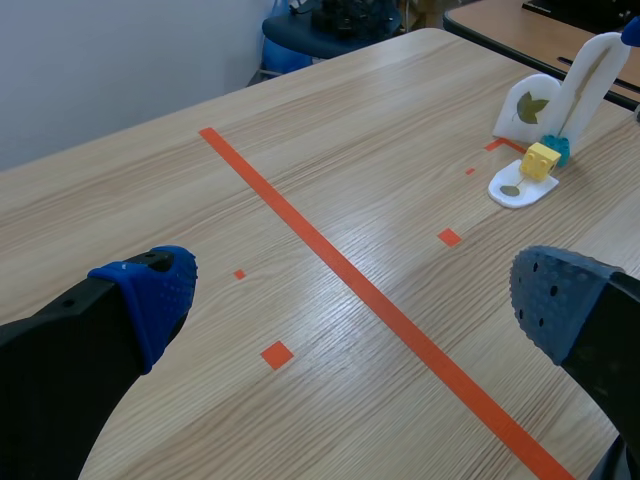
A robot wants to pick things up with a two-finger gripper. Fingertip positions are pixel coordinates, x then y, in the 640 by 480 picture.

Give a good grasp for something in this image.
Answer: [[515, 155], [553, 189]]

